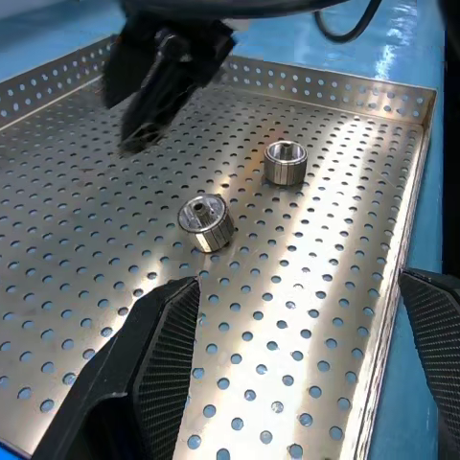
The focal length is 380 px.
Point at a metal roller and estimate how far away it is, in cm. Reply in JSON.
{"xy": [204, 218], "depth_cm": 25.4}
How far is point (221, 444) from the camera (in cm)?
17.8
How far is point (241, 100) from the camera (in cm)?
43.1
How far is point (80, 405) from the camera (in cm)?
6.1
